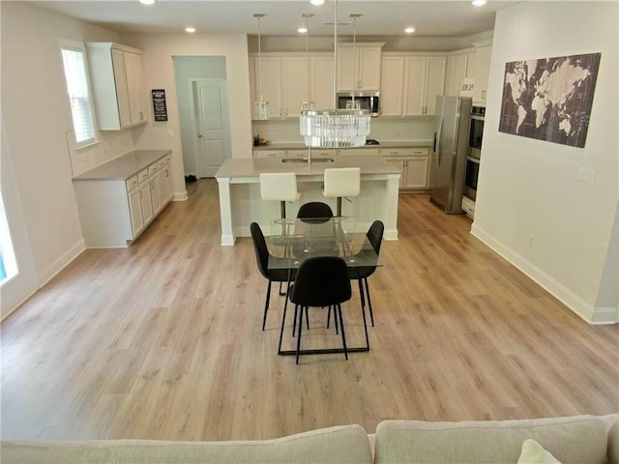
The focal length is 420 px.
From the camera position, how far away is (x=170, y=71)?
673 centimetres

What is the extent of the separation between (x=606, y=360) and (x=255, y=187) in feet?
13.0

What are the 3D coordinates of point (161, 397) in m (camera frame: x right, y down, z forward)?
(-0.93, 1.04, 2.64)

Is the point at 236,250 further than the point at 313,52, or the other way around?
the point at 313,52

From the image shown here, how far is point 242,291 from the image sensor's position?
4.03 m

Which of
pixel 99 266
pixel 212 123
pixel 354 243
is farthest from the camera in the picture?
pixel 212 123

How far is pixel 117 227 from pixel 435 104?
5497 millimetres

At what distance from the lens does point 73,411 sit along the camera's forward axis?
2516 mm

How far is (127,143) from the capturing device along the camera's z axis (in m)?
6.65

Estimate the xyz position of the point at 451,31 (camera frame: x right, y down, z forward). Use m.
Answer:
(2.18, -3.08, 6.46)

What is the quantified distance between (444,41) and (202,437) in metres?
7.35

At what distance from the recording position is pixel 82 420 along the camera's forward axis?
2443 millimetres

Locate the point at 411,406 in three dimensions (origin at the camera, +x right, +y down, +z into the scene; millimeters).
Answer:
(618, 1058, 2551)

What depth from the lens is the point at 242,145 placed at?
23.2 ft

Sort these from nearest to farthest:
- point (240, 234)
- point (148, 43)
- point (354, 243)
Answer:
point (354, 243)
point (240, 234)
point (148, 43)

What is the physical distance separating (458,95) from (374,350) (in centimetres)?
525

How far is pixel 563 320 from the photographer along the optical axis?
3494 millimetres

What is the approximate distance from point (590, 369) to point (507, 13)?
3731 millimetres

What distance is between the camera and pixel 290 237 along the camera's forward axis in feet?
11.2

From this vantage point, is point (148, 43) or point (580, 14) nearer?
point (580, 14)

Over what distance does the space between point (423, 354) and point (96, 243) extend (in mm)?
4084

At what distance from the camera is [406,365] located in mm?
2928

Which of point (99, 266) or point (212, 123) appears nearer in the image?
point (99, 266)
